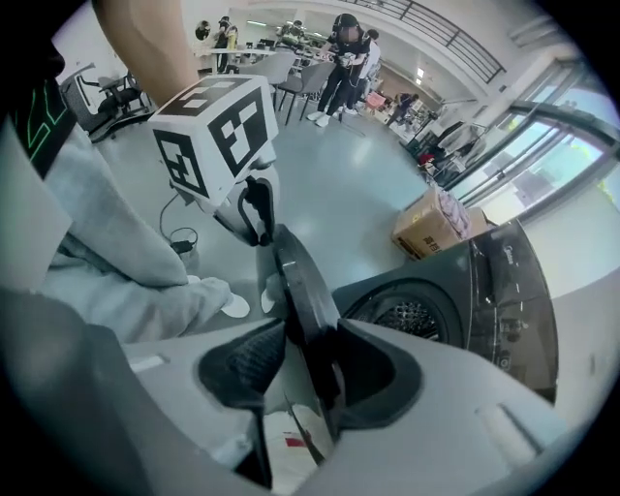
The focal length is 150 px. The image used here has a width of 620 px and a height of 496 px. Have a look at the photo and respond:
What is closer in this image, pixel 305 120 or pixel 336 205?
pixel 336 205

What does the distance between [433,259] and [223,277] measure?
0.890 metres

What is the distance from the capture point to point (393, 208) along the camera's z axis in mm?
1433

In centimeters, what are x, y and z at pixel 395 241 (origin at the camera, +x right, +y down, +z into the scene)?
(75.7, -8.2, 119.3)

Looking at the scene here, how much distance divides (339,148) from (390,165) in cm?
98.4

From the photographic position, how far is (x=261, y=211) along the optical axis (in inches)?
9.24

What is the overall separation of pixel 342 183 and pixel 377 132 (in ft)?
8.844

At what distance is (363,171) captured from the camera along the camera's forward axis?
4.995 feet

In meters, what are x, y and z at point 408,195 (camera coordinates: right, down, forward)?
(1.340, -0.767, 1.715)

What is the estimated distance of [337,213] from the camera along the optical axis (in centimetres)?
111.8

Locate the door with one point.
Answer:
[300,291]

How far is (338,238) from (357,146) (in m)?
1.678

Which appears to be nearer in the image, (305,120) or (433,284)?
(433,284)

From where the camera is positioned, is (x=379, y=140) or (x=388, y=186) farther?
(x=379, y=140)

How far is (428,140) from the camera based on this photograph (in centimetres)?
253.3

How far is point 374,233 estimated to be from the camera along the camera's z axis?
116.8 cm

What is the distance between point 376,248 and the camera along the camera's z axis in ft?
3.645

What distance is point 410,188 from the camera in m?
1.838
